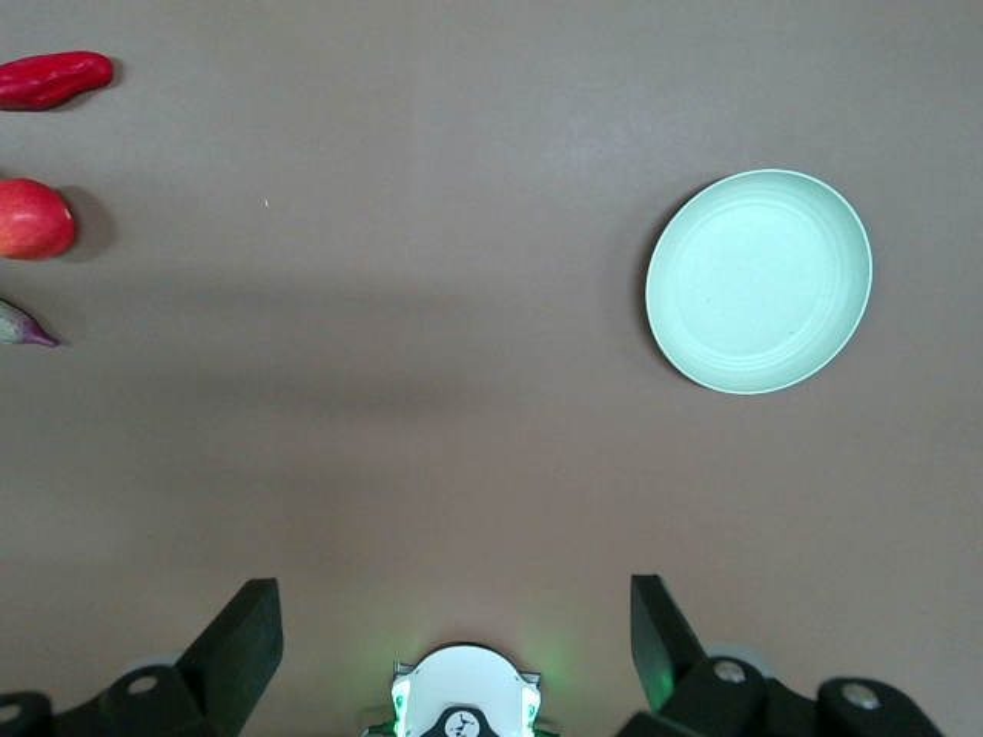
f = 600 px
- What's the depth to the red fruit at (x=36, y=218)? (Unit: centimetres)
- 55.2 centimetres.
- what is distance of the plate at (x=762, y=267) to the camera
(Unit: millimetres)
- 608 millimetres.
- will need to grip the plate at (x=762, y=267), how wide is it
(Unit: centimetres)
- 22.8 centimetres.
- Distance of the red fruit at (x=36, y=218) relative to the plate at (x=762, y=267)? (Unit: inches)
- 27.9 inches.
